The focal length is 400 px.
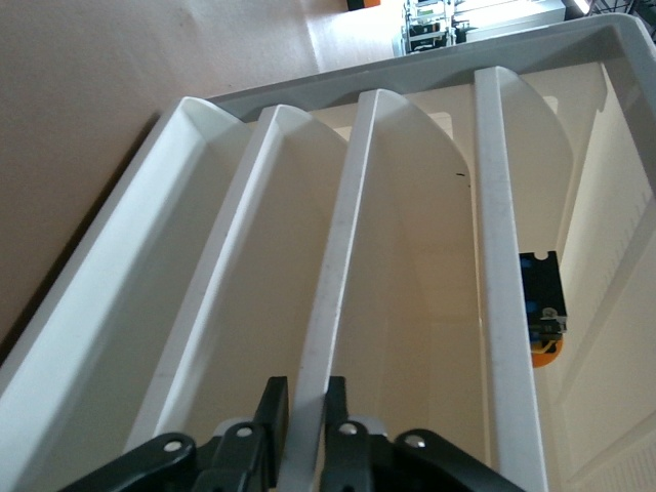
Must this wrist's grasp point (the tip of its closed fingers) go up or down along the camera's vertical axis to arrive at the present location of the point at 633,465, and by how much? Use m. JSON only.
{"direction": "down", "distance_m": 0.061}

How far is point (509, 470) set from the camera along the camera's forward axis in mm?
111

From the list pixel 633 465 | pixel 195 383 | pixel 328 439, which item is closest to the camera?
pixel 328 439

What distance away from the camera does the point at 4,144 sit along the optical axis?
0.184 m

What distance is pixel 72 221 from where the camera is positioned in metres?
0.214

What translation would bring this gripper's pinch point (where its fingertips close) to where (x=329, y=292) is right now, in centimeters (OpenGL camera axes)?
(1.0, 4.5, -0.2)

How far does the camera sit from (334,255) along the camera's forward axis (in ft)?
0.583

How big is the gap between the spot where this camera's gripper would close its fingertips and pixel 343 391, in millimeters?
27

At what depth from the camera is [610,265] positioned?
0.769 ft

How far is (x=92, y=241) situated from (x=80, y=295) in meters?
0.029

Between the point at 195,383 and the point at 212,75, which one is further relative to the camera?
the point at 212,75

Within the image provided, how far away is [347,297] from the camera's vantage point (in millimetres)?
174

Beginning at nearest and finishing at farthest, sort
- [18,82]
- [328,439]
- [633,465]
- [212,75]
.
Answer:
1. [328,439]
2. [18,82]
3. [633,465]
4. [212,75]

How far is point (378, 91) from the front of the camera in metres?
0.241

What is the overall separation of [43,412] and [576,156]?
0.332 metres

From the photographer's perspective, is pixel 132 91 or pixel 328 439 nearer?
pixel 328 439

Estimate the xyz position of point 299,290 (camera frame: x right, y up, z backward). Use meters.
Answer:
(-0.021, -0.026, -0.260)

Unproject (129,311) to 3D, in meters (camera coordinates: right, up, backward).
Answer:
(-0.112, -0.034, -0.219)

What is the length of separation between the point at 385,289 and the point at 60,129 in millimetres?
201

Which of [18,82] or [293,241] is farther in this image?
[293,241]

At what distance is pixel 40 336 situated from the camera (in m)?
0.174

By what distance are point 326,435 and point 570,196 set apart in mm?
259

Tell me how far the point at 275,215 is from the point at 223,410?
0.371ft

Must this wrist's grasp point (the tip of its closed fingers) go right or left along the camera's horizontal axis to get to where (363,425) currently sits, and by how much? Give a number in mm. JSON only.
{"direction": "right", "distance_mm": 20}

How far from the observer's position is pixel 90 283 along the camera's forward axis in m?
0.198

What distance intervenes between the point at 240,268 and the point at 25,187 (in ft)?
0.362

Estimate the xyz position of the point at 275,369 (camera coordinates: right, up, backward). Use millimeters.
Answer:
(-32, -68, -225)
